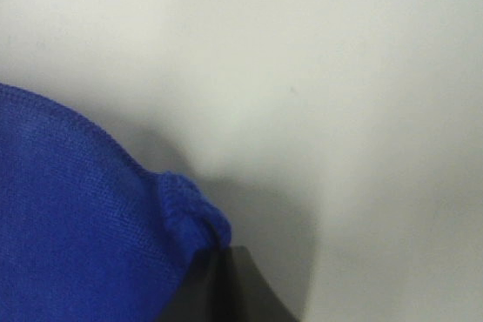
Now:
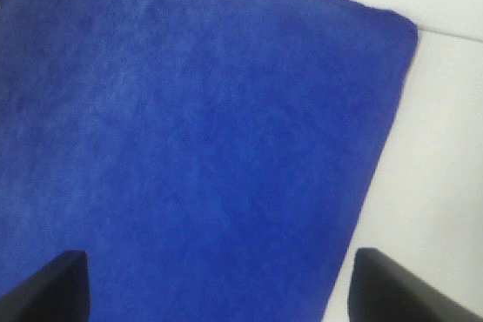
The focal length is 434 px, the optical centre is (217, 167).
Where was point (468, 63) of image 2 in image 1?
out of view
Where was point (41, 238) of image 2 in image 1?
out of view
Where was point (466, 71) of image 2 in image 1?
out of view
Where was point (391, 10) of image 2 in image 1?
out of view
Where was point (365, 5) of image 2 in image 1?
out of view
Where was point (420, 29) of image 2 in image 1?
out of view
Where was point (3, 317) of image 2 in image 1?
on the gripper
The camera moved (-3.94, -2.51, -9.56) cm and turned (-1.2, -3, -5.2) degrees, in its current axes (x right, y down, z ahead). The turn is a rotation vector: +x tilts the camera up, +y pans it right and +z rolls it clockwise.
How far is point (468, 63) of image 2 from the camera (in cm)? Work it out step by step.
Same point in image 1: out of view, so can't triangulate
Depth by eye ≈ 28.6 cm
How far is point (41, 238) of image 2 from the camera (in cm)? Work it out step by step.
Same point in image 1: out of view, so can't triangulate
Depth by eye ≈ 35.0 cm
